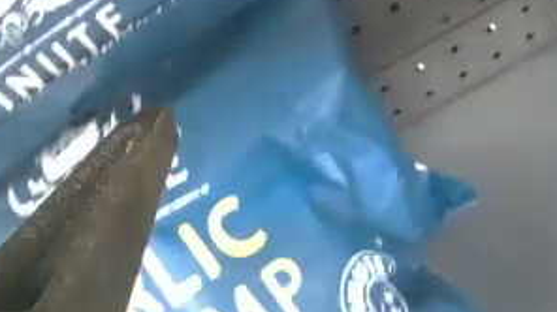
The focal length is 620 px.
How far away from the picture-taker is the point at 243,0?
0.666 ft

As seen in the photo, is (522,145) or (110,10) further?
(522,145)

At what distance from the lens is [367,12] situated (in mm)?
304

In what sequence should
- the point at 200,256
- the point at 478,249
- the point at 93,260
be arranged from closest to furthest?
1. the point at 93,260
2. the point at 200,256
3. the point at 478,249

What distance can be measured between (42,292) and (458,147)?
11.14 inches

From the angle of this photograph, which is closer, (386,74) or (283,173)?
(283,173)

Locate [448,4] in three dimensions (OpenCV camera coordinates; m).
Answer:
(0.090, -0.079, 0.314)

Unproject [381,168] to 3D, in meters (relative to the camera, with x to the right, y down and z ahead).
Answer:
(0.037, 0.004, 0.214)

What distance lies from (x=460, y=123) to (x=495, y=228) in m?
0.07

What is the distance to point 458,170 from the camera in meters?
0.33

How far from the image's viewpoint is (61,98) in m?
0.21

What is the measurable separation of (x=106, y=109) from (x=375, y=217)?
9.2 cm

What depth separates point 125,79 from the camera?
0.663ft

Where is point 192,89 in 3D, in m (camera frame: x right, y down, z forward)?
(-0.024, -0.020, 0.190)

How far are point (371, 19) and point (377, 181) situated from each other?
124 mm

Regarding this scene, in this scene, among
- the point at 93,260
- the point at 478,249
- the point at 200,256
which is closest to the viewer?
the point at 93,260

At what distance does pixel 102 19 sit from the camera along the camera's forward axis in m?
0.20

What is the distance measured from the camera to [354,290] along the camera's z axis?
7.02 inches

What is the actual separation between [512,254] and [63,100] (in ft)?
0.69

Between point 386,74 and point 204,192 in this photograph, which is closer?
point 204,192

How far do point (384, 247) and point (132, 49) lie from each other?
10.2 cm

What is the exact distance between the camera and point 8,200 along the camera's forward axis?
0.656 feet

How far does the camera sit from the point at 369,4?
0.992ft
